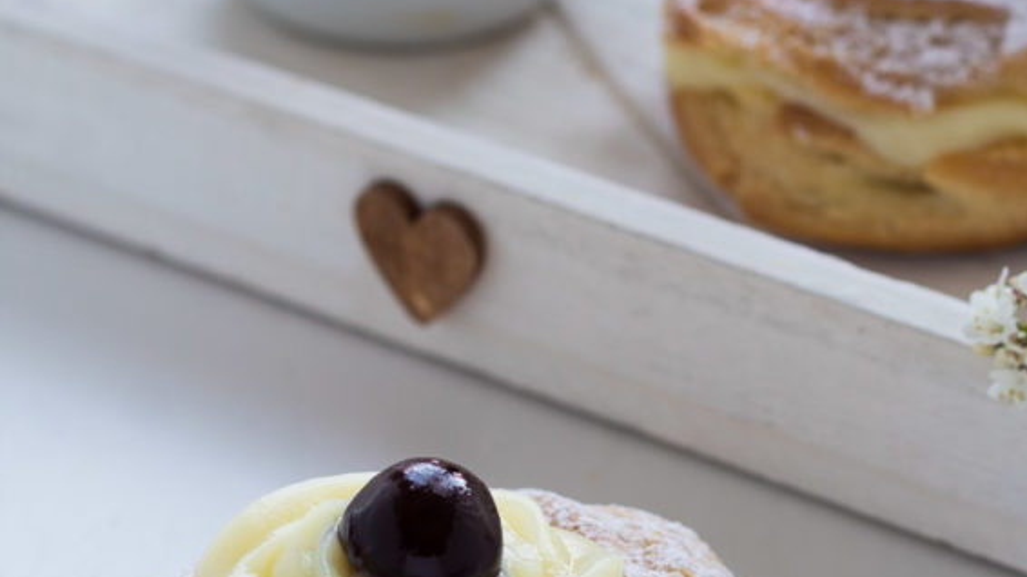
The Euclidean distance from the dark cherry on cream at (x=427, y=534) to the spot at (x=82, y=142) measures 140 mm.
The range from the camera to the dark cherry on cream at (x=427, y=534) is 387 mm.
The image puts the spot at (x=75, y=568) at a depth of 452 mm.
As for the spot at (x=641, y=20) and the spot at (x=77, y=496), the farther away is the spot at (x=641, y=20).
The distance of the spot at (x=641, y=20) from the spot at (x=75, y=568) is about 146 mm.
